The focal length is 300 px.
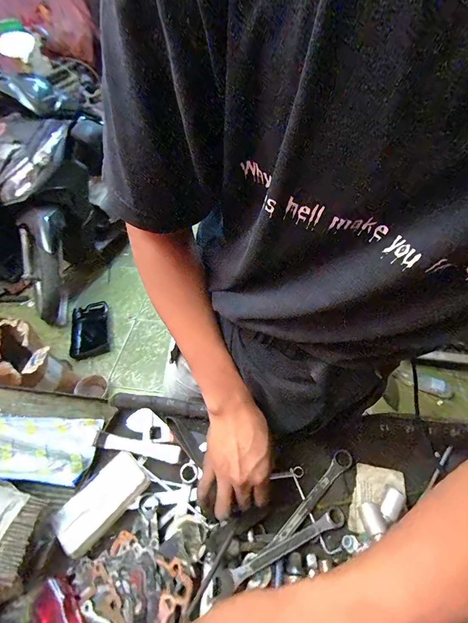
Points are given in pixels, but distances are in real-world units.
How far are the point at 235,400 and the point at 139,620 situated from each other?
266mm

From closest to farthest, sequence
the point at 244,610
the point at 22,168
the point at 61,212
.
1. the point at 244,610
2. the point at 22,168
3. the point at 61,212

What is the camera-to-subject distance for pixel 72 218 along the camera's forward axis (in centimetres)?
151.6

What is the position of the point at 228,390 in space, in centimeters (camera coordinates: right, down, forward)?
(-0.7, 10.0, 38.5)

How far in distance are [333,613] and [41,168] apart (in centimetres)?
162.5

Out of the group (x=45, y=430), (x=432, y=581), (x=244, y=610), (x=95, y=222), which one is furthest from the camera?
(x=95, y=222)

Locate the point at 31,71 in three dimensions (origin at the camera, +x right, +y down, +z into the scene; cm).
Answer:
(-94.7, -112.2, 141.2)

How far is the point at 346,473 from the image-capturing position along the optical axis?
1.475ft

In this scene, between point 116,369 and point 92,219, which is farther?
point 92,219

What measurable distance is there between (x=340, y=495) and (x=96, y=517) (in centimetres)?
34.0

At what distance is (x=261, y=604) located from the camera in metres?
0.24

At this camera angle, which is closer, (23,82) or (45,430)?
(45,430)

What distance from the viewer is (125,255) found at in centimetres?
188.9

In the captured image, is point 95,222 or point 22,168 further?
point 95,222

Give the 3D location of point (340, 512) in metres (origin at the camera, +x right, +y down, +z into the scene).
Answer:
(0.148, 0.279, 0.419)

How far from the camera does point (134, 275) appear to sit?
1.78 m

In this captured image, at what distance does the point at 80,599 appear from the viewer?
0.37 meters

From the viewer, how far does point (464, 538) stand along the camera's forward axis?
0.690ft

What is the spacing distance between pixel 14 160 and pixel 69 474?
1.33 metres

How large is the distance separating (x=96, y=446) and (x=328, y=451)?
1.209 feet

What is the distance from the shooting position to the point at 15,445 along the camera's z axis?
19.06 inches

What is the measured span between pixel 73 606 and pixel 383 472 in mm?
437

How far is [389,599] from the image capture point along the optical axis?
0.21 meters
